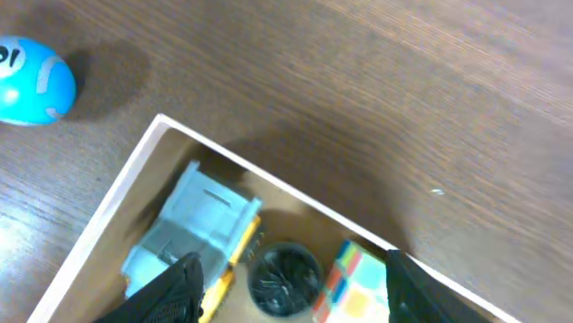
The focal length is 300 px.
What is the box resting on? A brown wooden surface
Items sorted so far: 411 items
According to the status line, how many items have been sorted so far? So far, 411 items have been sorted.
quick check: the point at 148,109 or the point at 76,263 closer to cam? It's the point at 76,263.
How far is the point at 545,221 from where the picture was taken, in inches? The depth is 9 inches.
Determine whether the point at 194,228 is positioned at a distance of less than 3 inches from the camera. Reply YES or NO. NO
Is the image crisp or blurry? Blurry
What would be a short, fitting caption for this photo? Small objects in an open box
